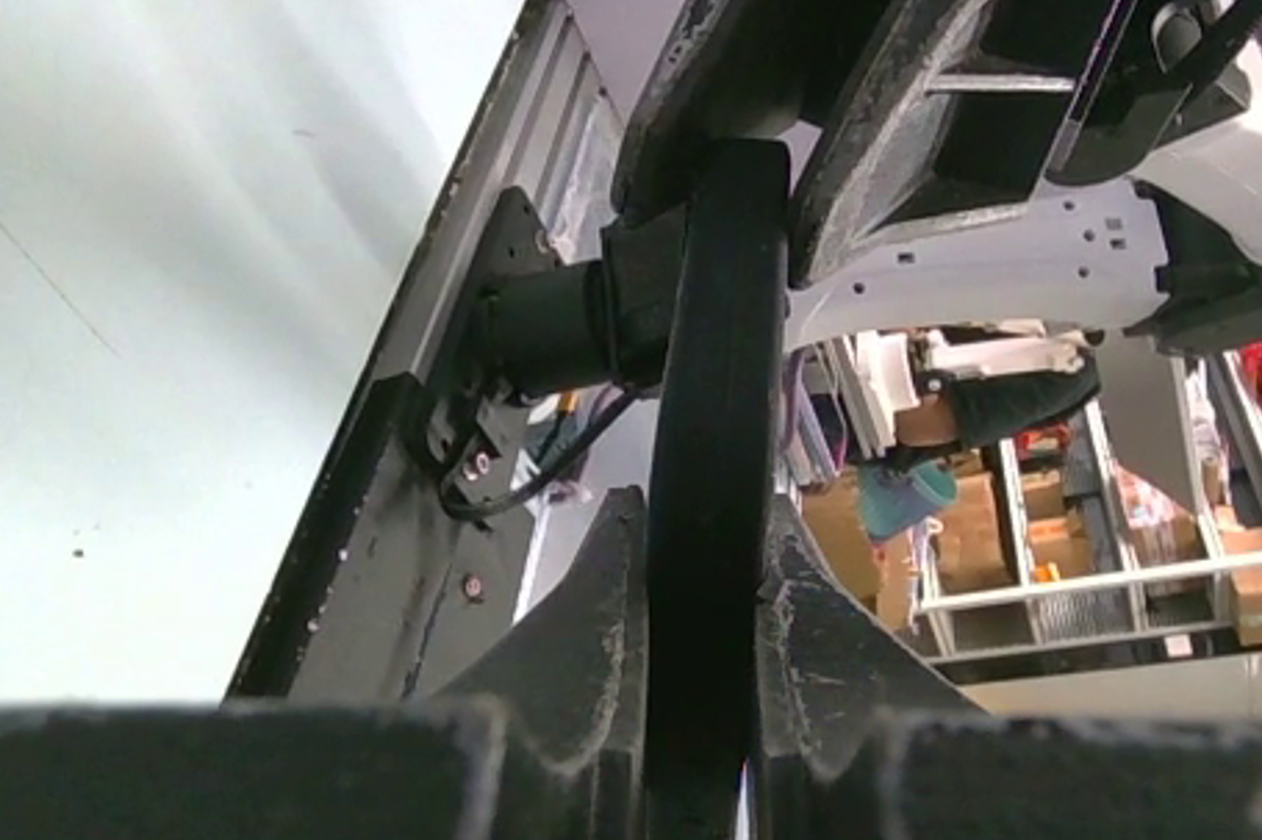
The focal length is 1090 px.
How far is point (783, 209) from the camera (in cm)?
13.9
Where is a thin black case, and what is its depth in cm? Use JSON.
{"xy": [722, 345], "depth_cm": 11.7}
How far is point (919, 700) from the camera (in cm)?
7.7
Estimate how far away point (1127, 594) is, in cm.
426.3
